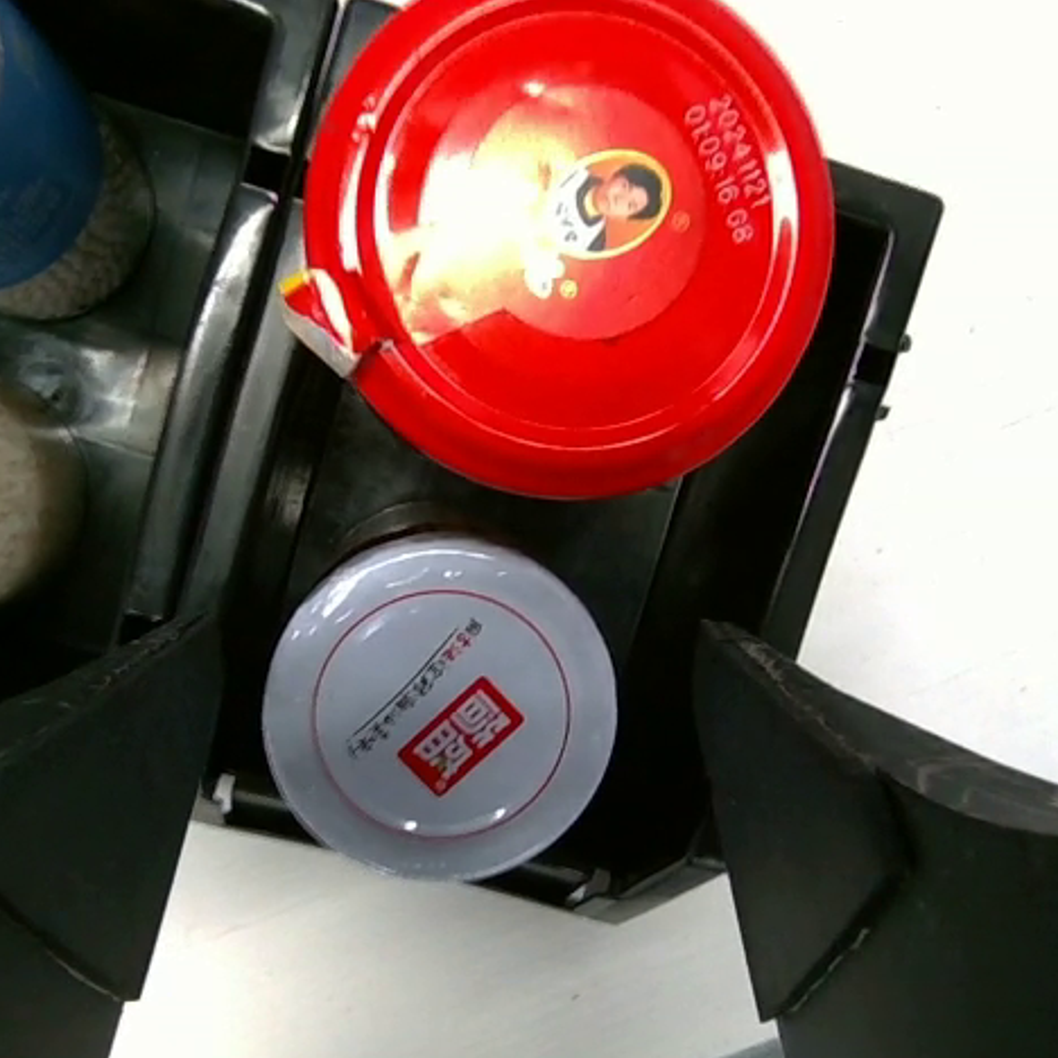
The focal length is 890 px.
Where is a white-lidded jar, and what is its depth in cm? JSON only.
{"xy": [439, 704], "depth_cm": 13.5}
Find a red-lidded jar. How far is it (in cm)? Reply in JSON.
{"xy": [570, 215], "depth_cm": 10.4}
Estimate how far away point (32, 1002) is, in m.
0.089
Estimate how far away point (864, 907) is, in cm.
8.2
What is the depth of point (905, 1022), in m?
0.075
